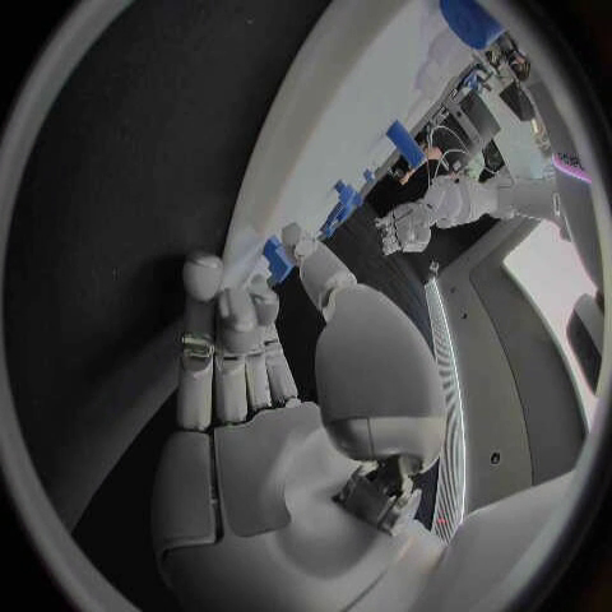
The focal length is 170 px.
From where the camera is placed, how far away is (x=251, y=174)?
0.062 m

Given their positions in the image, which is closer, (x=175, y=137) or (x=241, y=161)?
(x=175, y=137)

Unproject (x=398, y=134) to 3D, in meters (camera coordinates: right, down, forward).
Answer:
(0.086, -0.120, 0.110)

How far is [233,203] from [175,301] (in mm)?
55

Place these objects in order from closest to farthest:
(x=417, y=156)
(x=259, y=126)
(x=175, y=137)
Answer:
(x=175, y=137) → (x=259, y=126) → (x=417, y=156)

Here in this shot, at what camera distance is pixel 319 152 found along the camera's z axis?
62mm

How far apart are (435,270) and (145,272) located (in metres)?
3.443

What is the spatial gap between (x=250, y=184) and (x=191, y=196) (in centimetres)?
2.5

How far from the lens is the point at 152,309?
68 mm

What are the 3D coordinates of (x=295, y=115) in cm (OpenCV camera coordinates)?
(-0.2, -5.1, 4.5)

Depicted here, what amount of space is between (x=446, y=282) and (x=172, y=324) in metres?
3.295

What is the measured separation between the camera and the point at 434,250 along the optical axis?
90.26 inches

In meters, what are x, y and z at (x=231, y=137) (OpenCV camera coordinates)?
(-0.023, -0.046, 0.046)

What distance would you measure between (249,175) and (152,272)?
0.170ft

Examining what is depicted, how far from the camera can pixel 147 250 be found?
4.7 cm

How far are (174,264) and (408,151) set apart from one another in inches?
7.36

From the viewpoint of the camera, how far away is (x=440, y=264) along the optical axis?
7.723 feet

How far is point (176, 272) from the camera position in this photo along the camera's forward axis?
7.0cm

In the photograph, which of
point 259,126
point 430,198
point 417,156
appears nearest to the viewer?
point 259,126

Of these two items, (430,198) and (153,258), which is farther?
(430,198)

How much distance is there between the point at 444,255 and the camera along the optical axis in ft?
7.376

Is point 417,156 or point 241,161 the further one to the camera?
point 417,156

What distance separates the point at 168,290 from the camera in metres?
0.073
